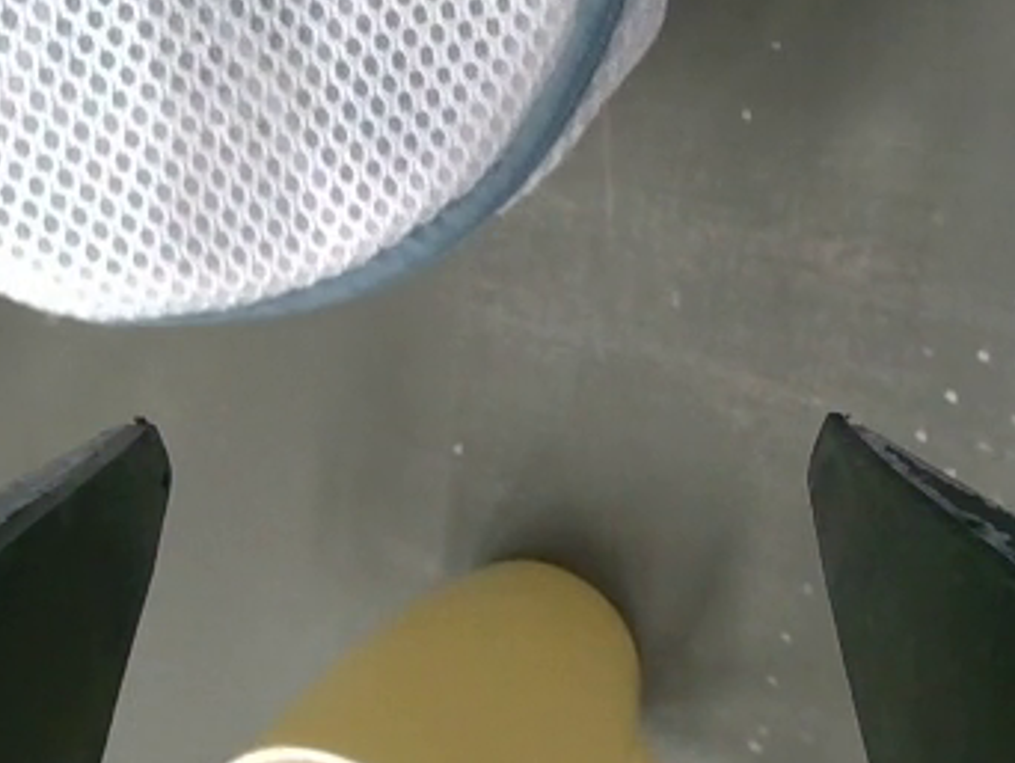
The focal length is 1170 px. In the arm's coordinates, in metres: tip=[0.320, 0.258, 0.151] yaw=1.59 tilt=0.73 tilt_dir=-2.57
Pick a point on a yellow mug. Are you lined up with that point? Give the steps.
Yellow mug: pixel (428, 758)
Going straight down, the gripper lands at: (747, 234)
Offset right in the picture ≈ -0.037 m
Offset up in the picture ≈ -0.094 m
Picture right, in the arm's axes = (cos(yaw), sin(yaw)) = (cos(1.59), sin(1.59)) = (-0.019, 1.000)
Picture up, in the arm's axes = (-sin(yaw), cos(yaw)) = (-1.000, -0.019)
Move = offset right × picture right + offset up × picture up = -0.037 × (-0.019, 1.000) + (-0.094) × (-1.000, -0.019) = (0.095, -0.035) m
Goal = tip + move = (0.320, 0.258) + (0.095, -0.035) = (0.415, 0.223) m
Distance to move = √(0.095² + (-0.035)²) = 0.101 m
Lined up (within 0.02 m)? 0.101 ≥ 0.02, so no
